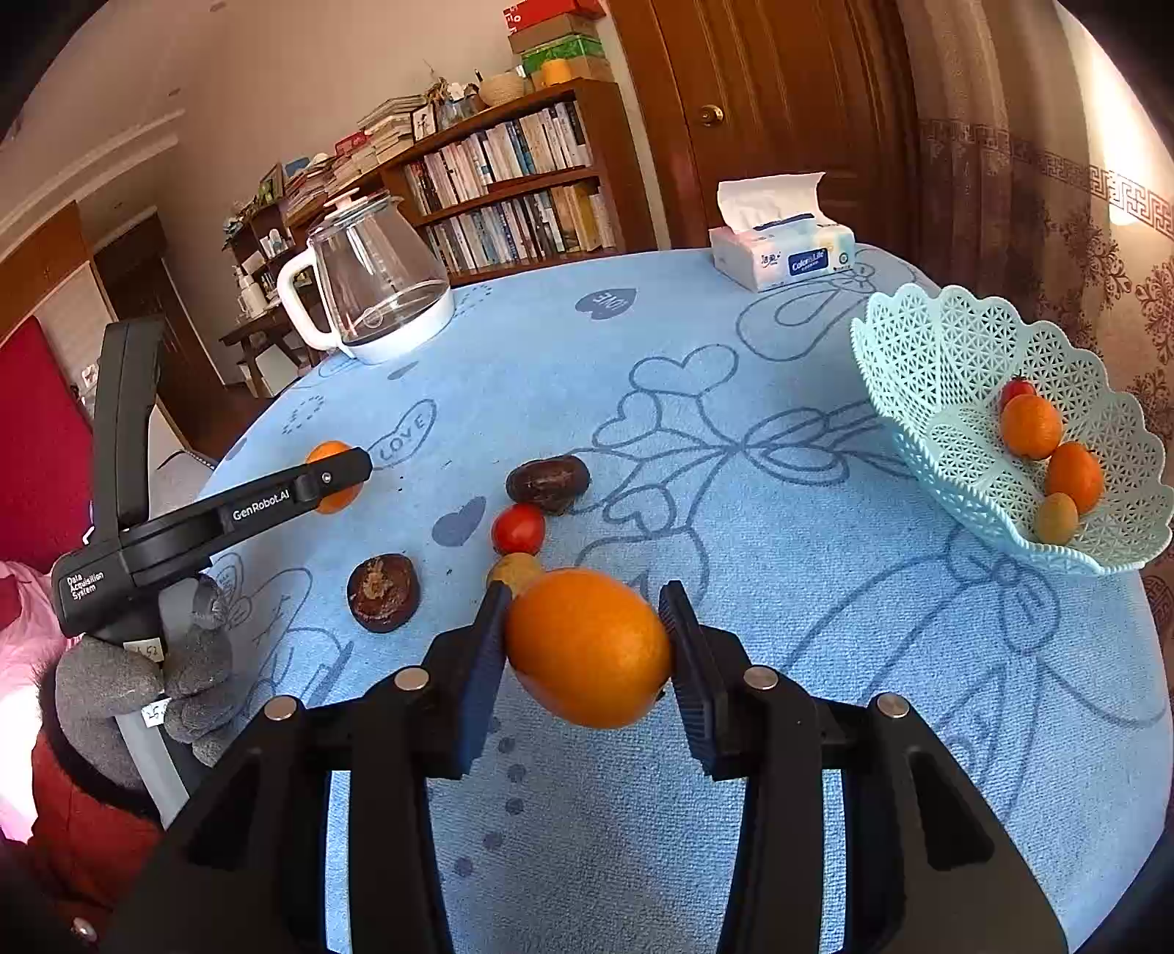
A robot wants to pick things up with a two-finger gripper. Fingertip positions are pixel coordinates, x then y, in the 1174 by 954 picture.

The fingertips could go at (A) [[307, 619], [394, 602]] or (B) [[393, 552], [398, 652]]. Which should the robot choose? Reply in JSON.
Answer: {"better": "B", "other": "finger_hits_object"}

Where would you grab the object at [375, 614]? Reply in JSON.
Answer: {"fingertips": [[351, 642], [432, 556]]}

